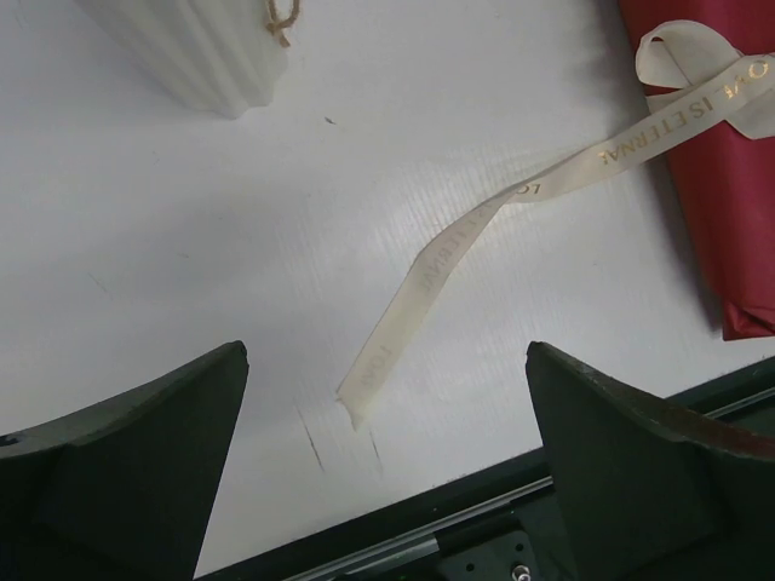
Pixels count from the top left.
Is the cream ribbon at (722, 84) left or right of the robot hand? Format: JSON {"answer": "right"}
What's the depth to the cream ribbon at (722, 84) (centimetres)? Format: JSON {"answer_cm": 27.4}
